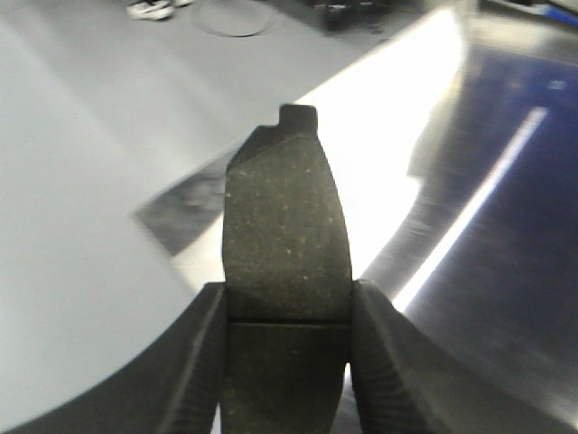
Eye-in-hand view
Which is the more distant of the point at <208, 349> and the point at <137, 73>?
The point at <137, 73>

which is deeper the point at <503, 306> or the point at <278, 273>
The point at <503, 306>

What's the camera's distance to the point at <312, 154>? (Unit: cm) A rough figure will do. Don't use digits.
Twelve centimetres

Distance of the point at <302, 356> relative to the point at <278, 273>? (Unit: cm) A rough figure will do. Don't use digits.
Two centimetres

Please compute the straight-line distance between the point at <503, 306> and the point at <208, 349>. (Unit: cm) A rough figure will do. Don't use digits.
Twenty-nine centimetres

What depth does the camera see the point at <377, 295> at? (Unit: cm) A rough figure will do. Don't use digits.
Eleven centimetres

